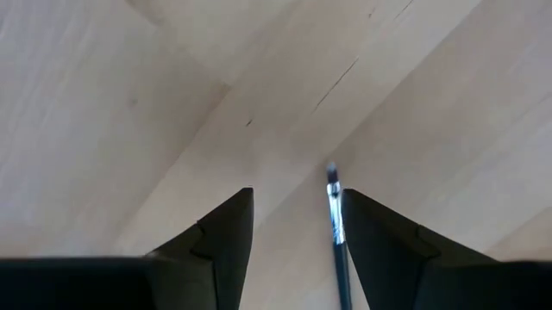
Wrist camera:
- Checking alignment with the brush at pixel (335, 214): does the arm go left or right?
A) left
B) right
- B
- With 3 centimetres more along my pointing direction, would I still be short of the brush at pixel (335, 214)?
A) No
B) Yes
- A
